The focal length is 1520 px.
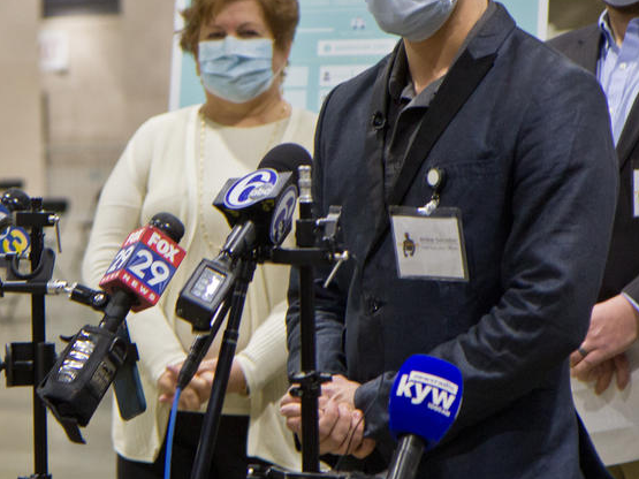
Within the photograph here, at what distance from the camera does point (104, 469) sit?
6.11 meters

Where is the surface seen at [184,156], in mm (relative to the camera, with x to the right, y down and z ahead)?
(-259, -160, 2914)

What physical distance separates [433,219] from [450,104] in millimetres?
164

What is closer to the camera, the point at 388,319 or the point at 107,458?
the point at 388,319

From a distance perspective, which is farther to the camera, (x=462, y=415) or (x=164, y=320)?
(x=164, y=320)

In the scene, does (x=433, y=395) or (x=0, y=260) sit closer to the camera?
(x=433, y=395)

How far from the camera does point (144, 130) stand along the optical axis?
117 inches

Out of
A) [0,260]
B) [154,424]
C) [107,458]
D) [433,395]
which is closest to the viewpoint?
[433,395]

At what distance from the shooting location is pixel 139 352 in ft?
9.38

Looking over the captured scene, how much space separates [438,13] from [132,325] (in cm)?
110

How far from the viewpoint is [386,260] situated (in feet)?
6.47

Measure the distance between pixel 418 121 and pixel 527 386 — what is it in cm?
37

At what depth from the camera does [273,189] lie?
1854 millimetres

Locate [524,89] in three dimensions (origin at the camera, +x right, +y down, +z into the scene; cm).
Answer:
(26, -19, 192)

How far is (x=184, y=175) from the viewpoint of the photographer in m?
2.89

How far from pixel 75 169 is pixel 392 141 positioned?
3143 centimetres

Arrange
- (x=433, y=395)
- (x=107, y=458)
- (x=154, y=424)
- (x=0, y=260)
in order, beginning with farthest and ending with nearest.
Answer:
(x=107, y=458), (x=154, y=424), (x=0, y=260), (x=433, y=395)

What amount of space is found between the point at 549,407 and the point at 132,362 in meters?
0.61

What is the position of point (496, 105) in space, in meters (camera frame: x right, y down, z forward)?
(0.22, -0.17, 1.92)

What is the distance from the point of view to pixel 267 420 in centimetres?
279

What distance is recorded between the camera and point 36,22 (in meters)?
16.3

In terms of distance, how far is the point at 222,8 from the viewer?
293 cm

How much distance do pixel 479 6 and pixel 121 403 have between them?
77 centimetres
